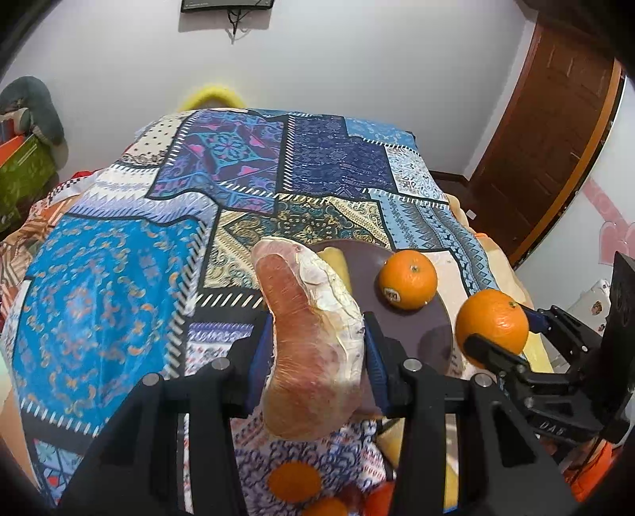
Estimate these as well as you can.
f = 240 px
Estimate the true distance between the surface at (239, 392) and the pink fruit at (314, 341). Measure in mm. about 44 mm
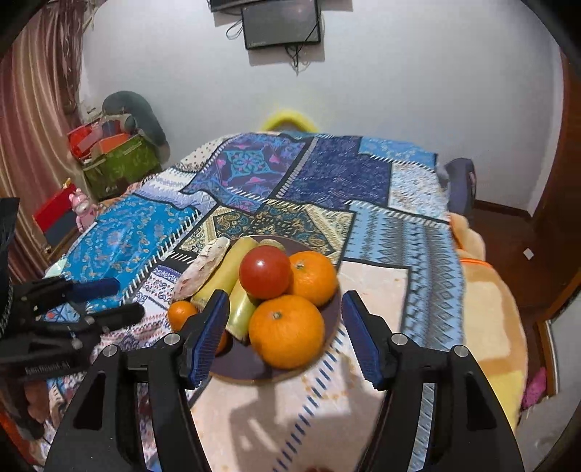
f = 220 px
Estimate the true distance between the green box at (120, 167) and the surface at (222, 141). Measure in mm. about 1070 mm
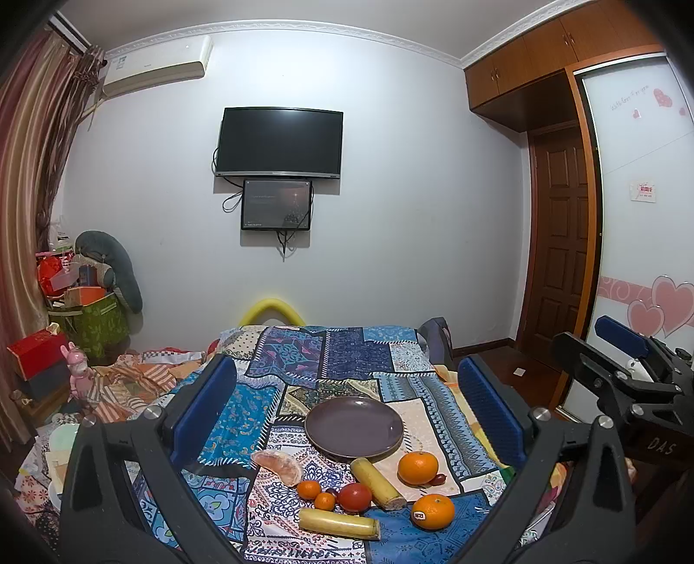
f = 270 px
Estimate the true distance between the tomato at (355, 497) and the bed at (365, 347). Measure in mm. about 565 mm
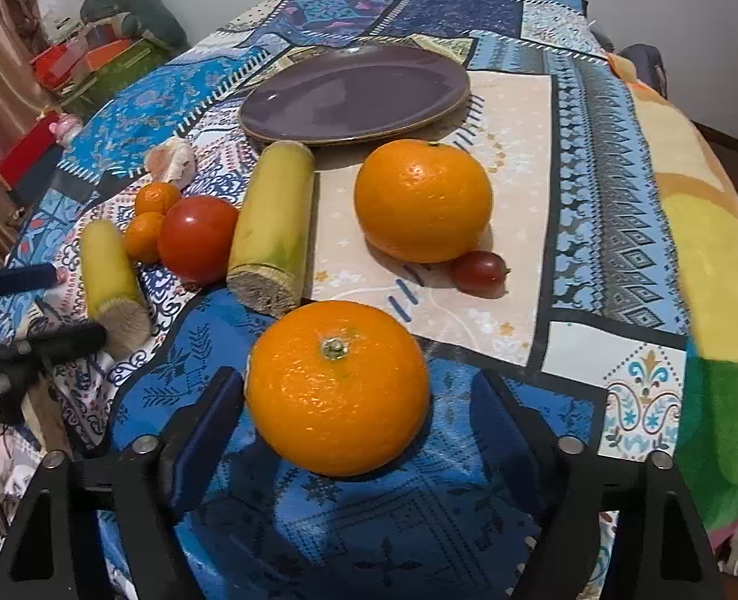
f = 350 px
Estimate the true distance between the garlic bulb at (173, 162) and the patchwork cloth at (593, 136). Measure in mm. about 328 mm
